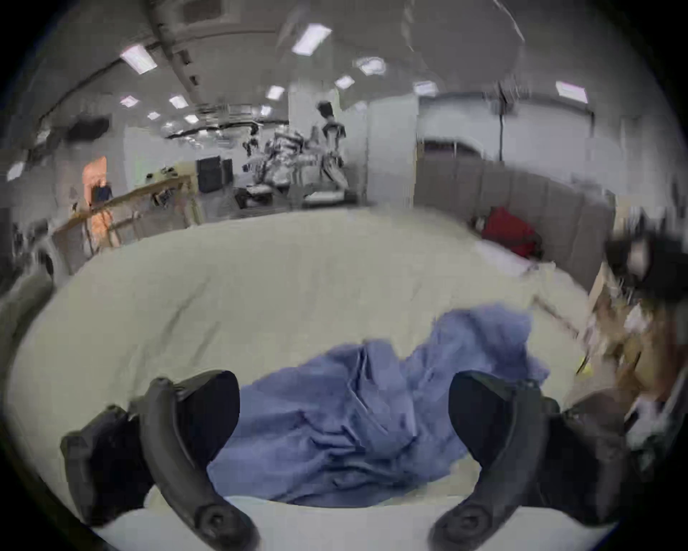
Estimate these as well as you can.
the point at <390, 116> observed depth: 2.429 metres
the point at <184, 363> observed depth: 0.202 metres
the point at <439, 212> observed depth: 1.046 metres
